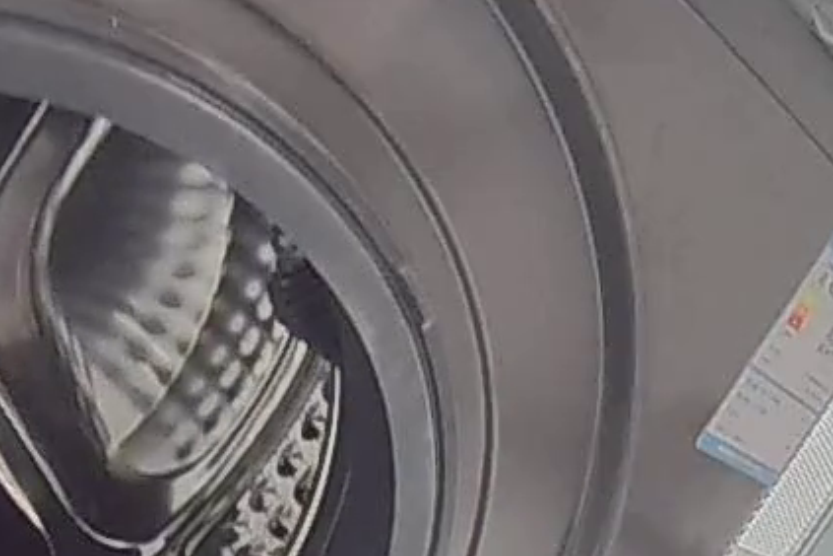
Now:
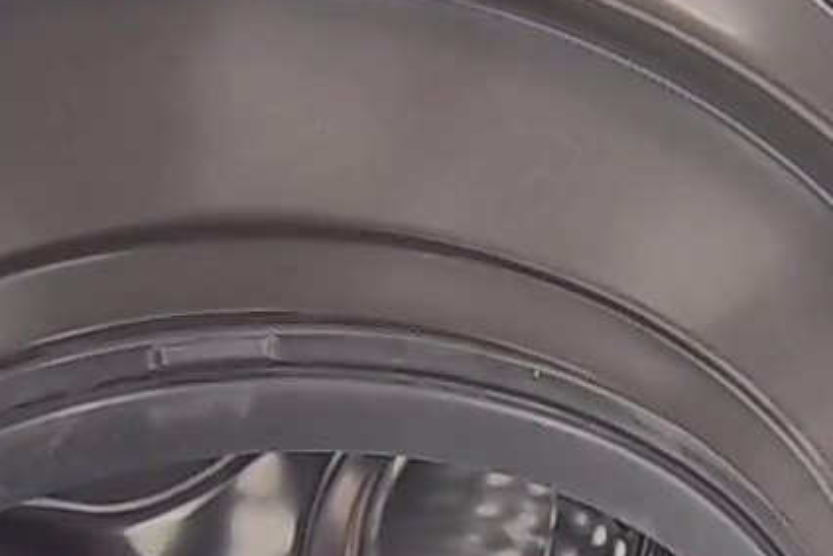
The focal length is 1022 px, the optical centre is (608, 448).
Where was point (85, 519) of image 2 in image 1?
out of view
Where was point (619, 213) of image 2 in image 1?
out of view
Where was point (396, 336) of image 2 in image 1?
out of view
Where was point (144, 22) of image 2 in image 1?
out of view
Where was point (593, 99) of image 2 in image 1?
out of view
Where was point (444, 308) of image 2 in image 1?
out of view
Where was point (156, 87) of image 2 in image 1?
out of view
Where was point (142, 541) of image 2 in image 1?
out of view
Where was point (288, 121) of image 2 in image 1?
out of view
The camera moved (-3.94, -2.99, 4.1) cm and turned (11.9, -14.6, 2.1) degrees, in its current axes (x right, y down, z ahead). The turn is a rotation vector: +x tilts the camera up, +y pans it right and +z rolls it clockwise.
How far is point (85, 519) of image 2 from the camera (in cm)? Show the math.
In image 1: out of view, so can't triangulate
Depth by eye ≈ 43.3 cm
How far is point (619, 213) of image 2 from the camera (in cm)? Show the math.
In image 1: out of view, so can't triangulate
Depth by eye ≈ 19.6 cm
